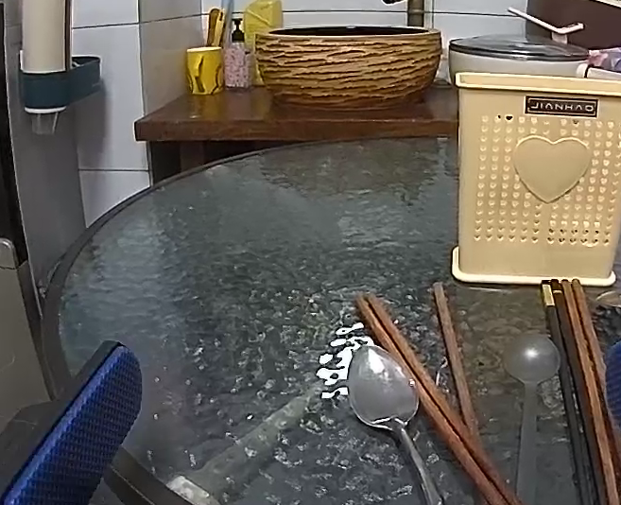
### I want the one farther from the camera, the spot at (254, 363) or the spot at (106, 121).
the spot at (106, 121)

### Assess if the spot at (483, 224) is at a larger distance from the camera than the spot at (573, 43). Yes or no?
no

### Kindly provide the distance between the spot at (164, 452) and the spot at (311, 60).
0.85 meters

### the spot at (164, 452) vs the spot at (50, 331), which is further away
the spot at (50, 331)

